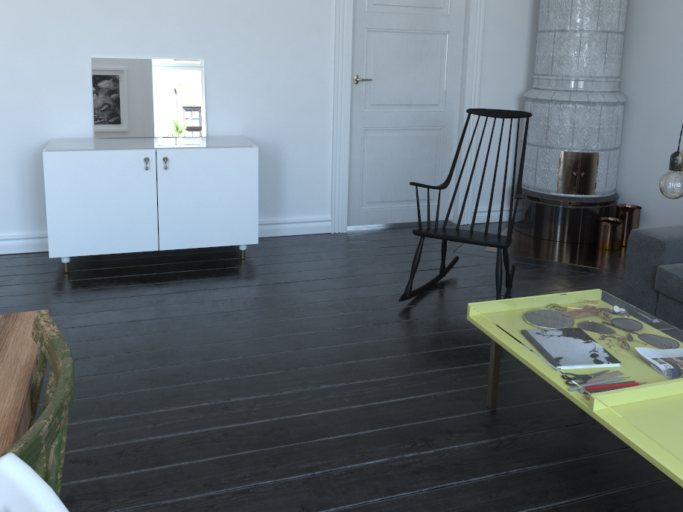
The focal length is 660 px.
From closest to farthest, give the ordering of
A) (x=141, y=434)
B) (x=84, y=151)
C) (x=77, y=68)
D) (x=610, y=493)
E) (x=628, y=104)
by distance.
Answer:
(x=610, y=493) → (x=141, y=434) → (x=84, y=151) → (x=77, y=68) → (x=628, y=104)

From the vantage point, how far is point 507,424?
2.46m

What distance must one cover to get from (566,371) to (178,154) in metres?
8.14

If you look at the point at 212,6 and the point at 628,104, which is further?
the point at 628,104

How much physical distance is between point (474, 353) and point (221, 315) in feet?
4.12

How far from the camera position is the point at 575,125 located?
4536mm

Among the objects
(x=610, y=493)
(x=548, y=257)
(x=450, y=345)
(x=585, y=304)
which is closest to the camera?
(x=610, y=493)

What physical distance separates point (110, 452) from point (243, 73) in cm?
280

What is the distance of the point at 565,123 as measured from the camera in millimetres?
4558

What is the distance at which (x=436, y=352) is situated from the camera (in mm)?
3008

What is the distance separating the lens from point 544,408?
2.57 m

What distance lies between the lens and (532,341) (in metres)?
10.4

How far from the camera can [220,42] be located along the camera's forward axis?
423 centimetres

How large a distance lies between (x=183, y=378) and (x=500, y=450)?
49.7 inches

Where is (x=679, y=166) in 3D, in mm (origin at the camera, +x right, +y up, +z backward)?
(908, 240, -1734)

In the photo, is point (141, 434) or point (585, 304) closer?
point (141, 434)

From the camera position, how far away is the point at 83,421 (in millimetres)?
2423

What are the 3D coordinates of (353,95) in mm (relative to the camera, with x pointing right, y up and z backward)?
(86, 1166, -4680)

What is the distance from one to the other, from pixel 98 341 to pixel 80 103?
180 centimetres

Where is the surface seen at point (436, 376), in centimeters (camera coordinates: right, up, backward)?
(40, -50, -280)

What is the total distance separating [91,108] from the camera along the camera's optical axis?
411cm

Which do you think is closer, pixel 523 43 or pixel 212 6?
pixel 212 6

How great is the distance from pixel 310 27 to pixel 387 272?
1.77 meters
